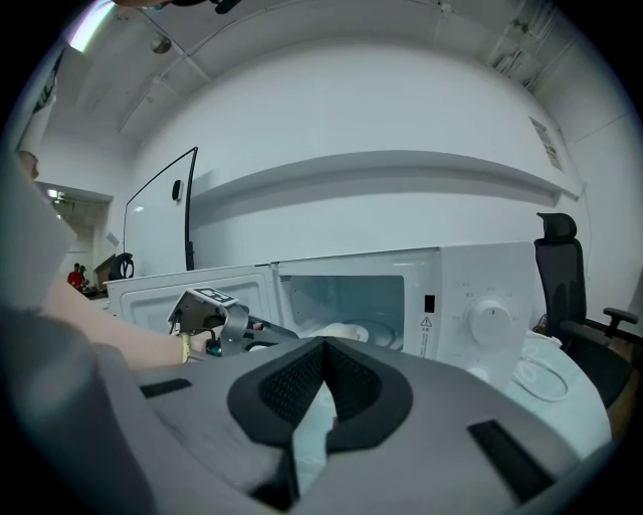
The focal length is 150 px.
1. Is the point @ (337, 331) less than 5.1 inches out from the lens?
no
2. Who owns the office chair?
Can't tell from the photo.
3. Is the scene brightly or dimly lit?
Fairly brightly lit.
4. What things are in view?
An open white microwave, a black office chair, a whiteboard, a white cable, a person's arm and a gripper are in view.
